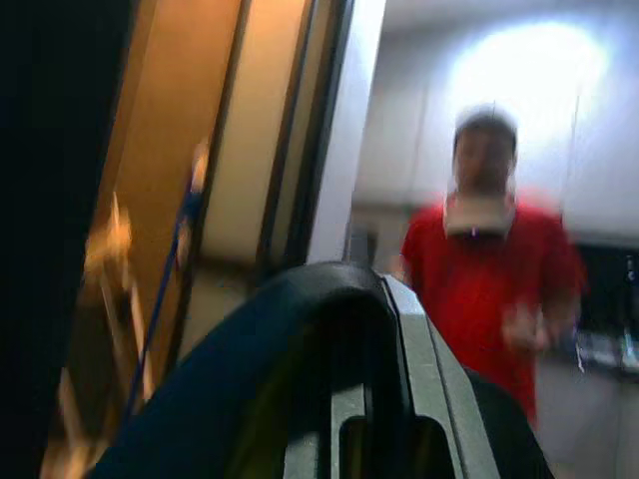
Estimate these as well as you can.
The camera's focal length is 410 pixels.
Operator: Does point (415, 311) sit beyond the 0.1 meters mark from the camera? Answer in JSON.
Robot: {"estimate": false}
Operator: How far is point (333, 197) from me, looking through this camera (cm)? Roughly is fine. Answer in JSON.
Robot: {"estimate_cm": 113}
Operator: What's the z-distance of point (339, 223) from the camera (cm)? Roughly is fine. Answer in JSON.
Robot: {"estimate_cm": 117}
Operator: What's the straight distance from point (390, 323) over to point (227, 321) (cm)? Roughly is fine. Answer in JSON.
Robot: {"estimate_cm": 3}
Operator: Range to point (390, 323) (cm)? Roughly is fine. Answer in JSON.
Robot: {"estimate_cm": 8}
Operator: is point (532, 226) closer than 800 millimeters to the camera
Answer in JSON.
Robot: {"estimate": false}
